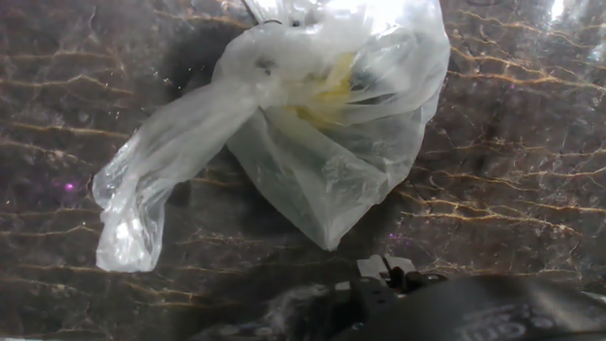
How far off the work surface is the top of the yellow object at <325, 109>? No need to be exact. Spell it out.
nine centimetres

